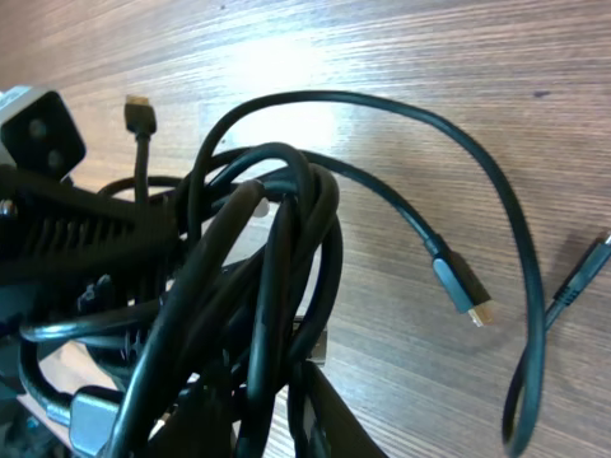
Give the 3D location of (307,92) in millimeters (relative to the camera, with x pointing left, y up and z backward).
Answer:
(-1, 101, -305)

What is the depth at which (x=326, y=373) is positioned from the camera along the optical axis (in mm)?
329

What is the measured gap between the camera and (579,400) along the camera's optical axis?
0.241 meters

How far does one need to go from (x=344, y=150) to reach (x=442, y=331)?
0.454 feet

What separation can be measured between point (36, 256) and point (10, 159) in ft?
0.255

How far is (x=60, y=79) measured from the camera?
19.62 inches

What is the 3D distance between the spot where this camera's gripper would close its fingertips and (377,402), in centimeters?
24.0

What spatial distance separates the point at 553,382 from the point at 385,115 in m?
0.188

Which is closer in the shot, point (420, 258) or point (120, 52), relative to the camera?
point (420, 258)

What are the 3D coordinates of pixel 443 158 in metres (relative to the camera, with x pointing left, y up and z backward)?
(-0.085, 0.044, -0.264)

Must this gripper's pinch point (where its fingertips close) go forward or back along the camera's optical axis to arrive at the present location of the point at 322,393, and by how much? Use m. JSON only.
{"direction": "back", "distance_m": 0.020}

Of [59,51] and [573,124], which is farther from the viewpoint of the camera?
[59,51]

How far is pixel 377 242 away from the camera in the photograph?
0.294 meters

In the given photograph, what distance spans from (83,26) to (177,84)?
0.616 feet

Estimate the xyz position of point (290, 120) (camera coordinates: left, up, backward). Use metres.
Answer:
(0.012, 0.084, -0.320)

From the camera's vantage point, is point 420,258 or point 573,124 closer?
point 573,124

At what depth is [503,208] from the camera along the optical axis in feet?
0.809

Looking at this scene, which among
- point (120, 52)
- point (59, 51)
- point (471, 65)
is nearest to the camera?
point (471, 65)

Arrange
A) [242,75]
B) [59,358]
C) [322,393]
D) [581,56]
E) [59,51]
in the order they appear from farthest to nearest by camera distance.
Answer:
[59,358] → [59,51] → [242,75] → [581,56] → [322,393]

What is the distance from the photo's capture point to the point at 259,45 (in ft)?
1.077

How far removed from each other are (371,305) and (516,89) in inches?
6.39

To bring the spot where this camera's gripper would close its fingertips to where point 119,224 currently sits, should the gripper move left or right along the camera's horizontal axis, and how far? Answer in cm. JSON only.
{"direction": "left", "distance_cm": 5.9}

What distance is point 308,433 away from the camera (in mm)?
72

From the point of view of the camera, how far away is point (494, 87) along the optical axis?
0.245 metres

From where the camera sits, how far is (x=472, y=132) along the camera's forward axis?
254mm

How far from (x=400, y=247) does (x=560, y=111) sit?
0.384 ft

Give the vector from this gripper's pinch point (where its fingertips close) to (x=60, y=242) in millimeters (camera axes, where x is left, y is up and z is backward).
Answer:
(76, 30, -42)
